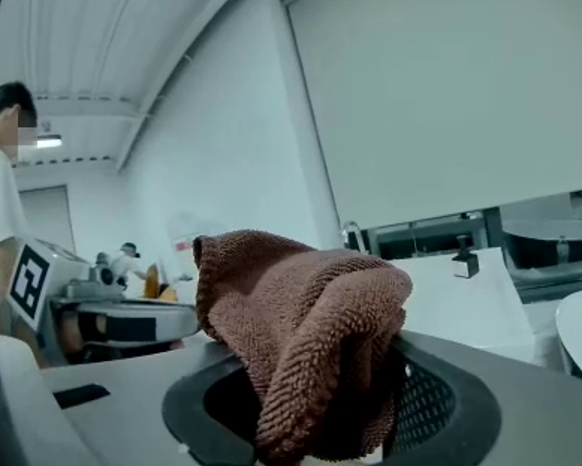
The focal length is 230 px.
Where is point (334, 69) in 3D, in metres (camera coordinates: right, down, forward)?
(0.218, -0.921, 1.085)

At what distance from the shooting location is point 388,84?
0.91 m

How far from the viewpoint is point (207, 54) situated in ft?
5.34

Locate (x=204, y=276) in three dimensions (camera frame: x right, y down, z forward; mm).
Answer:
(-41, 20, 106)

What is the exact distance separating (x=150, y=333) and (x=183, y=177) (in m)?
2.25

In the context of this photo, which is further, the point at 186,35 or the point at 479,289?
the point at 186,35

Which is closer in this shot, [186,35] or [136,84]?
[186,35]

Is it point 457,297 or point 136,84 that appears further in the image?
point 136,84

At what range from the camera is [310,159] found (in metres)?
1.18

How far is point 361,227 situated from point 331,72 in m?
0.90

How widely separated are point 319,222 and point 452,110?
32.61 inches

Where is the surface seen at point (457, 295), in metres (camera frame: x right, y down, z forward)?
(0.445, 0.180, 0.509)

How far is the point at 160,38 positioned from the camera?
1590 mm

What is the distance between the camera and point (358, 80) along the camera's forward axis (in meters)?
1.01

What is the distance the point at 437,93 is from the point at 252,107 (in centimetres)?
108.2

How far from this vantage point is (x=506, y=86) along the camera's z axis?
565 mm

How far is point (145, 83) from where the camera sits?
7.107 feet

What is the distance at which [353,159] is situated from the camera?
1.12 metres

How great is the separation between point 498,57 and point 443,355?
121.6 centimetres

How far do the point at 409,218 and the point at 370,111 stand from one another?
1.875 feet

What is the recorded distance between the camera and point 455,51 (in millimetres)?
664

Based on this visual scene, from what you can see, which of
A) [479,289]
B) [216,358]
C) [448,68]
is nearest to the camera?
[216,358]

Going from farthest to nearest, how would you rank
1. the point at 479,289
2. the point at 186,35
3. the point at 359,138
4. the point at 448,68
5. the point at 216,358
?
1. the point at 186,35
2. the point at 359,138
3. the point at 448,68
4. the point at 479,289
5. the point at 216,358
